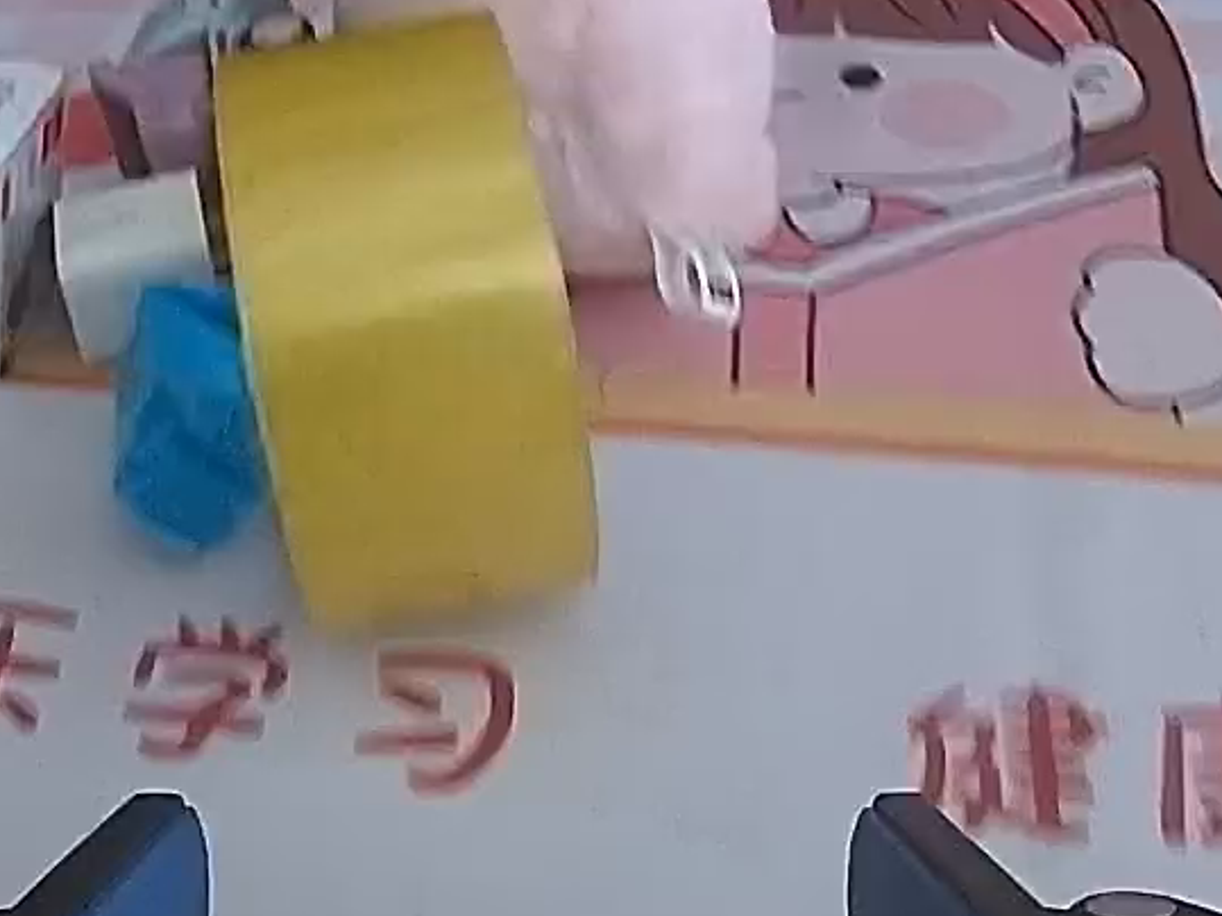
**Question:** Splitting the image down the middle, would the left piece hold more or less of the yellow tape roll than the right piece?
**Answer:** more

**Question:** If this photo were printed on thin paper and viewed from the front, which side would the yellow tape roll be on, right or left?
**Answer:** left

